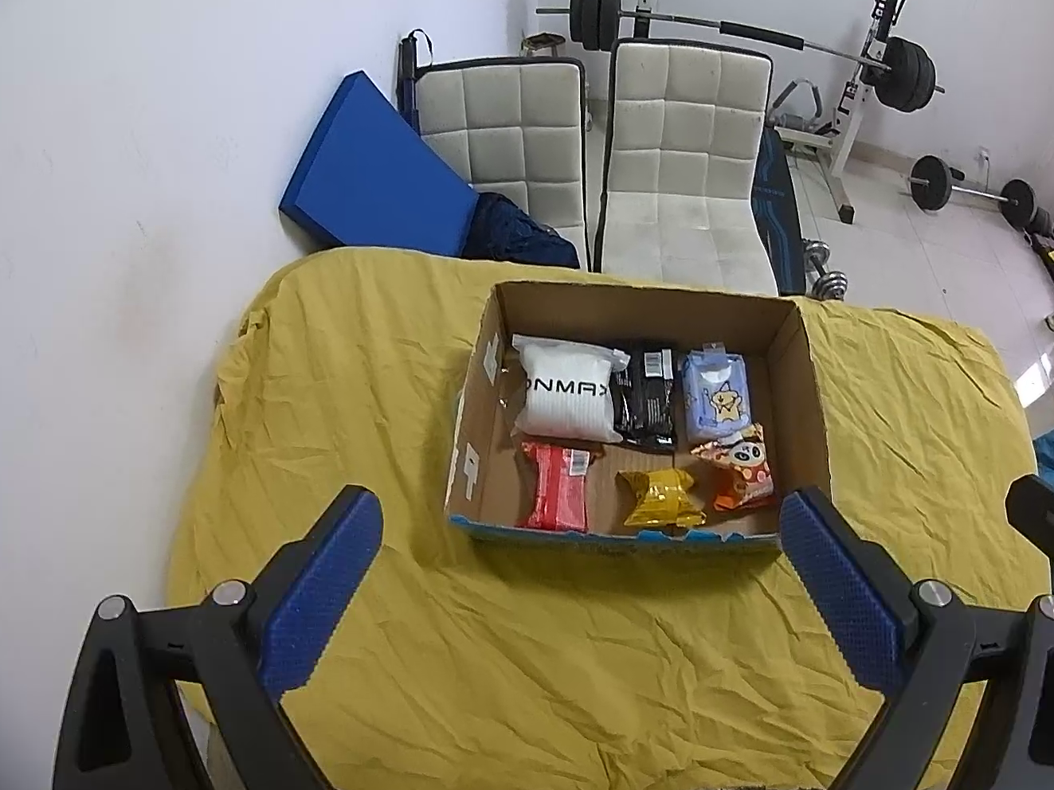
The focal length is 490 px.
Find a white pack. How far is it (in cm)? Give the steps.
Location: (564, 394)
Edges: (562, 438), (572, 341)
Size in the image = √((572 - 562)² + (438 - 341)²) = 98 px
True size ≈ 10.5 cm
Depth = focal length · true size / size in the image = 490 · 10.5 / 98 = 52.5 cm
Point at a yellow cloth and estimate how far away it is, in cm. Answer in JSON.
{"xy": [575, 664], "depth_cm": 39.1}
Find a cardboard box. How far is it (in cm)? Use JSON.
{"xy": [805, 394], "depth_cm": 46.0}
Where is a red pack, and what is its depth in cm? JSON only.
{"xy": [560, 485], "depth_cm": 46.4}
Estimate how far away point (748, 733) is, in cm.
34.5
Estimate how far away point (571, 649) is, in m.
0.399
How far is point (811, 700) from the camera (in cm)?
35.8
